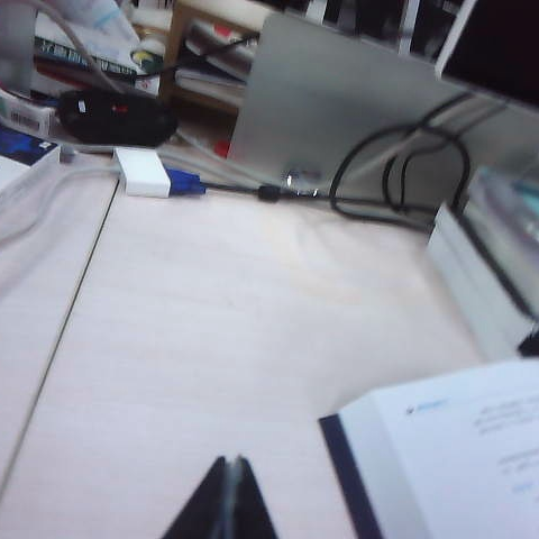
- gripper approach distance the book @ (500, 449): 129 mm.
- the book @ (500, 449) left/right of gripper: Right.
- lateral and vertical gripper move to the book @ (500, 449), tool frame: Right by 125 mm; down by 137 mm.
